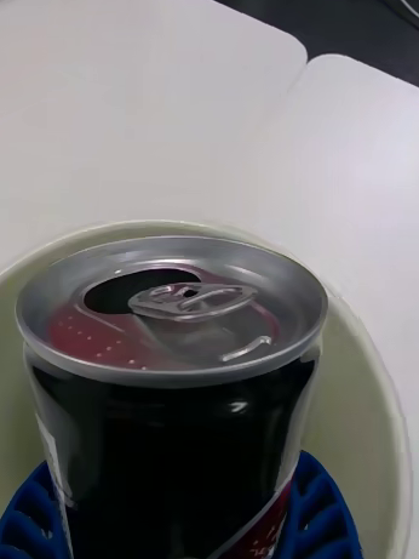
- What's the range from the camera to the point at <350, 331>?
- Maybe 21.4 cm.
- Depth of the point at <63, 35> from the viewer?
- The camera is 59.2 cm from the point at <63, 35>.
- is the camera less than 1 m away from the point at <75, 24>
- yep
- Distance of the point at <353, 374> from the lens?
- Maybe 22.1 cm.
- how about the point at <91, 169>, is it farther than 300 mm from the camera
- yep
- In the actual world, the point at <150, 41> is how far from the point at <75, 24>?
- Straight line: 9.9 cm.
